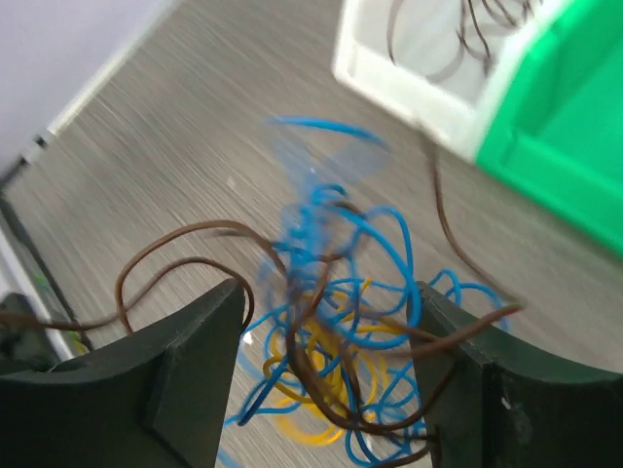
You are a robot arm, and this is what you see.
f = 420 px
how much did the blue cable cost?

can't tell from the photo

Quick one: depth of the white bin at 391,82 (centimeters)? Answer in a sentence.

It's 26.5 cm away.

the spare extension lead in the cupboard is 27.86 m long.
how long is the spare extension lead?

27.86 m

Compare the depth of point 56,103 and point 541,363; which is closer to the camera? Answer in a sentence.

It looks like point 541,363 is nearer.

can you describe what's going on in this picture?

a black two-fingered gripper is over a tangle of blue, yellow and brown cables, some of them blurry. behind it is a grey-brown surface with a white bin and a green bin at the upper right, and the white one has more brown cable in it.

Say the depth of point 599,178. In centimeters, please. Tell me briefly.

Estimated at 19.6 cm.

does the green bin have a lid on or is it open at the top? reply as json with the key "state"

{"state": "open"}

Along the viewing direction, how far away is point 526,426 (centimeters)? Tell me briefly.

Somewhere near 5.8 cm.

